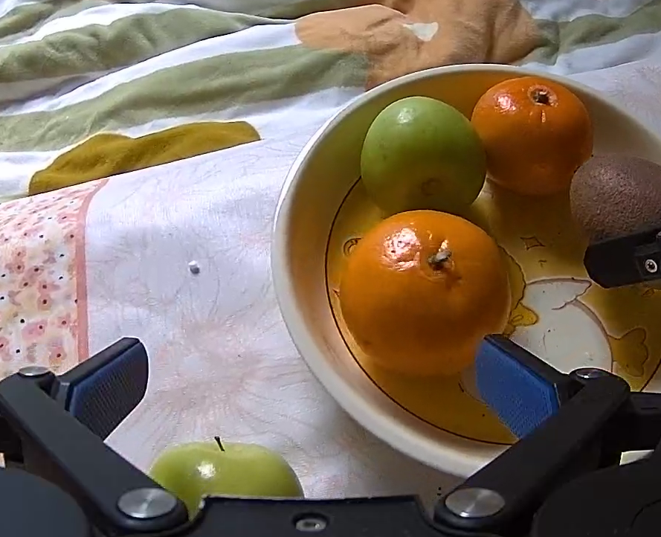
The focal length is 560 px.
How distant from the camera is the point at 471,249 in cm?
18.7

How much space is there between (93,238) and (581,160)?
0.24 metres

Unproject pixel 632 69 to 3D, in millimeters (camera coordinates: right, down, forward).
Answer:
(202, -127, 311)

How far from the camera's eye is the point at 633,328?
0.21 metres

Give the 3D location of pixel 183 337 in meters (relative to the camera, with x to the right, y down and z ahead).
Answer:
(-0.064, 0.031, 0.236)

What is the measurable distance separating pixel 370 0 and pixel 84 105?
0.38 metres

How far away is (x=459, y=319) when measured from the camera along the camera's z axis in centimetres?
18.1

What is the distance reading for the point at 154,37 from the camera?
622 millimetres

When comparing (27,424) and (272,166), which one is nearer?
(27,424)

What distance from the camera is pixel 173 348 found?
9.19 inches

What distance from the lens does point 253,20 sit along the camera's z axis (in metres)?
0.64

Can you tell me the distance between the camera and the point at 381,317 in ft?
0.60

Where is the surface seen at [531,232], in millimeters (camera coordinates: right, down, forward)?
(92, -15, 243)

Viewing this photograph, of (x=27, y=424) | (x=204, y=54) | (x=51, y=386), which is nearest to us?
(x=27, y=424)

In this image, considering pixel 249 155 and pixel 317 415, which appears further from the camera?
pixel 249 155

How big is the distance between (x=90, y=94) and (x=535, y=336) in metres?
0.58

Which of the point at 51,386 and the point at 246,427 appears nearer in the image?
the point at 51,386

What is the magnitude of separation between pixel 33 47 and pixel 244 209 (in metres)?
0.55

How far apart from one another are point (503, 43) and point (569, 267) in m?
0.44

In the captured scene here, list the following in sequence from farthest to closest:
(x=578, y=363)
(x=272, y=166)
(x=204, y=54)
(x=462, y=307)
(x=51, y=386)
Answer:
(x=204, y=54) → (x=272, y=166) → (x=578, y=363) → (x=462, y=307) → (x=51, y=386)

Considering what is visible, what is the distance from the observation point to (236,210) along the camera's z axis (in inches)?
10.57

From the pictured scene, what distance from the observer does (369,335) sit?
0.19 metres

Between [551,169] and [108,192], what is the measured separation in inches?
9.08
